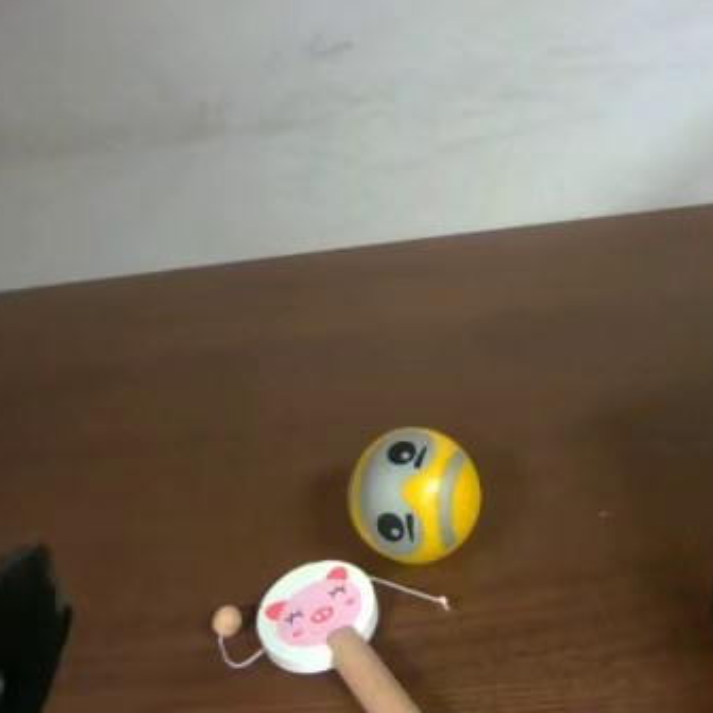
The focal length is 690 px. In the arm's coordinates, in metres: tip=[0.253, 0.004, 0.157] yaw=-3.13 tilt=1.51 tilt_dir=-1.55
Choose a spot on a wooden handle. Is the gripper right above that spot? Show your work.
Wooden handle: at (363, 671)
Where the gripper would land: below the image
Error right in the image ≈ -0.031 m
Error up in the image ≈ 0.093 m
Image right, in the arm's axes = (cos(yaw), sin(yaw)) = (cos(-3.13), sin(-3.13)) = (-1.000, -0.012)
Image up, in the arm's axes = (-sin(yaw), cos(yaw)) = (0.012, -1.000)
Move = error right × image right + error up × image up = -0.031 × (-1.000, -0.012) + 0.093 × (0.012, -1.000) = (0.032, -0.093) m
New position = tip + move = (0.253, 0.004) + (0.032, -0.093) = (0.285, -0.089) m
Length of the move = √(0.032² + (-0.093)²) = 0.098 m
Lined up (within 0.02 m)? 0.098 ≥ 0.02, so no
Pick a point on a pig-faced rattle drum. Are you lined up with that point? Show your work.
Pig-faced rattle drum: at (317, 614)
Where the gripper would land: below the image
Error right in the image ≈ -0.053 m
Error up in the image ≈ 0.121 m
Image right, in the arm's axes = (cos(yaw), sin(yaw)) = (cos(-3.13), sin(-3.13)) = (-1.000, -0.012)
Image up, in the arm's axes = (-sin(yaw), cos(yaw)) = (0.012, -1.000)
Move = error right × image right + error up × image up = -0.053 × (-1.000, -0.012) + 0.121 × (0.012, -1.000) = (0.054, -0.120) m
New position = tip + move = (0.253, 0.004) + (0.054, -0.120) = (0.307, -0.116) m
Length of the move = √(0.054² + (-0.120)²) = 0.132 m
Lined up (within 0.02 m)? 0.132 ≥ 0.02, so no
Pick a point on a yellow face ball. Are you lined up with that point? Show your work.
Yellow face ball: at (416, 478)
Where the gripper would land: below the image
Error right in the image ≈ -0.006 m
Error up in the image ≈ 0.149 m
Image right, in the arm's axes = (cos(yaw), sin(yaw)) = (cos(-3.13), sin(-3.13)) = (-1.000, -0.012)
Image up, in the arm's axes = (-sin(yaw), cos(yaw)) = (0.012, -1.000)
Move = error right × image right + error up × image up = -0.006 × (-1.000, -0.012) + 0.149 × (0.012, -1.000) = (0.008, -0.149) m
New position = tip + move = (0.253, 0.004) + (0.008, -0.149) = (0.261, -0.145) m
Length of the move = √(0.008² + (-0.149)²) = 0.149 m
Lined up (within 0.02 m)? 0.149 ≥ 0.02, so no
